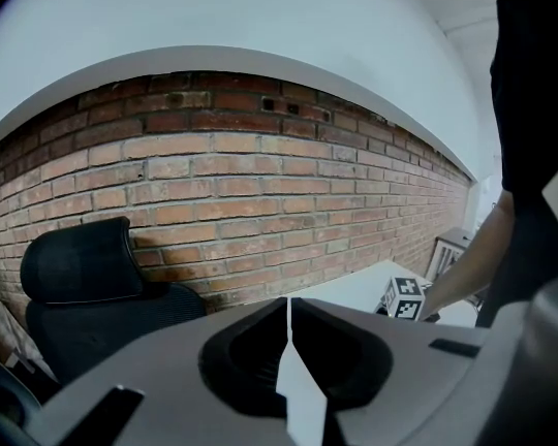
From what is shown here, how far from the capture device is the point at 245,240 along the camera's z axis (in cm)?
46.2

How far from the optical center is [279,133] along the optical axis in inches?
16.25

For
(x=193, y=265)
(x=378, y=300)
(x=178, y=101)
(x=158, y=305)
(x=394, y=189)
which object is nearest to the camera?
(x=158, y=305)

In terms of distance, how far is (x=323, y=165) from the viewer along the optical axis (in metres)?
0.489

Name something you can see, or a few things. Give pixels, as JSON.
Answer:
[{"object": "black office chair", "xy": [86, 268]}]

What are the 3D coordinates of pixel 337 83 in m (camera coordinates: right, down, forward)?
(0.151, -0.368, 0.313)

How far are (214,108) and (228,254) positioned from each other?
1.340ft

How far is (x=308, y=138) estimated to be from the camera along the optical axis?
0.446 m

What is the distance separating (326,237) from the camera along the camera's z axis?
568mm

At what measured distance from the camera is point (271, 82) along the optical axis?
358 millimetres

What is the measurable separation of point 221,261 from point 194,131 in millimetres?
370

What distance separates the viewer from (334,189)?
1.725 ft

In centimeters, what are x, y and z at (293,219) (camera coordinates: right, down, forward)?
(4.8, -1.2, 50.0)

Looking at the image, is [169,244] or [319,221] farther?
[319,221]

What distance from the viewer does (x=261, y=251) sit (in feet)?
1.605

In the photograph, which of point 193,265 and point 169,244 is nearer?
point 169,244

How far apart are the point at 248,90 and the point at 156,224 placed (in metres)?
0.441

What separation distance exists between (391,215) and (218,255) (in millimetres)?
801
